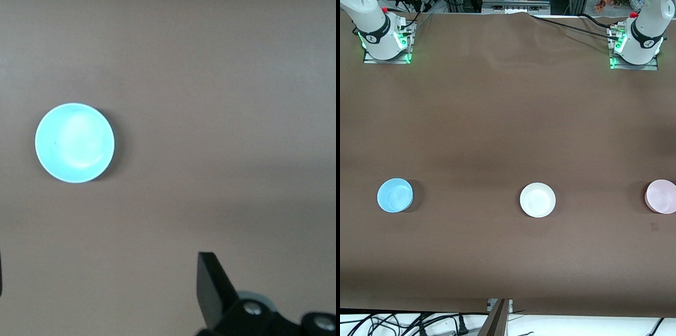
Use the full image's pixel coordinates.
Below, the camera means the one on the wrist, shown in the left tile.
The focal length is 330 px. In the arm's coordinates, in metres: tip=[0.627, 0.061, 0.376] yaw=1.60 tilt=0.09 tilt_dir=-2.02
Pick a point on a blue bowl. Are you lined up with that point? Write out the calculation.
Blue bowl: at (75, 144)
Spot straight below the gripper: (135, 157)
Offset right in the image ≈ -0.096 m
Offset up in the image ≈ 0.023 m
Image right, in the arm's axes = (cos(yaw), sin(yaw)) = (cos(1.60), sin(1.60)) = (-0.029, 1.000)
Image up, in the arm's axes = (-sin(yaw), cos(yaw)) = (-1.000, -0.029)
Move = offset right * image right + offset up * image up = -0.096 * (-0.029, 1.000) + 0.023 * (-1.000, -0.029) = (-0.020, -0.097) m
New position = tip + move = (0.627, 0.061) + (-0.020, -0.097) = (0.607, -0.036) m
Distance to move = sqrt((-0.020)^2 + (-0.097)^2) = 0.099 m
Lined up (within 0.02 m)? 0.099 >= 0.02, so no
